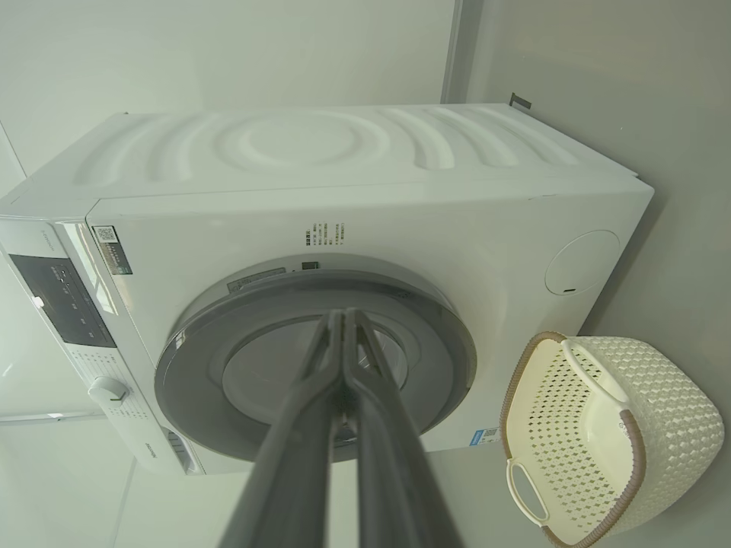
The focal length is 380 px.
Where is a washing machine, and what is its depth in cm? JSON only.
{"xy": [212, 225], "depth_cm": 39.9}
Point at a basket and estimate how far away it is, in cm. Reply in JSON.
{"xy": [611, 385], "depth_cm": 41.5}
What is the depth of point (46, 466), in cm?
134.6
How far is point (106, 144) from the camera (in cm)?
54.5
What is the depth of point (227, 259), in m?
0.43
